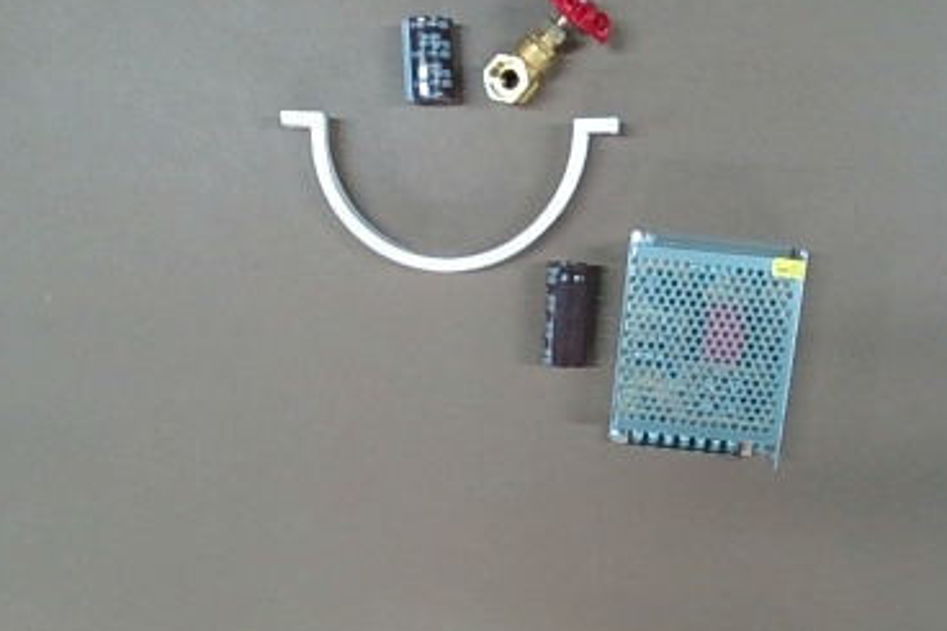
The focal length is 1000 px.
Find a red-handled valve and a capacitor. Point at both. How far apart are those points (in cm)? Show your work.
Red-handled valve: pixel (515, 73), depth ≈ 56.8 cm
Capacitor: pixel (572, 282), depth ≈ 58.7 cm
Offset in the image plane ≈ 12.2 cm
Depth offset = 58.7 − 56.8 = 1.9 cm
Distance = √(offset in the image plane² + depth offset²) = √(12.2² + 1.9²) = 12.3 cm
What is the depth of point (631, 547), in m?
0.642
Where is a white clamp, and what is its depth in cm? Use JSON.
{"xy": [304, 119], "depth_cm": 58.1}
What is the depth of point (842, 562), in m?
0.636
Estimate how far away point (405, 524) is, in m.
0.647
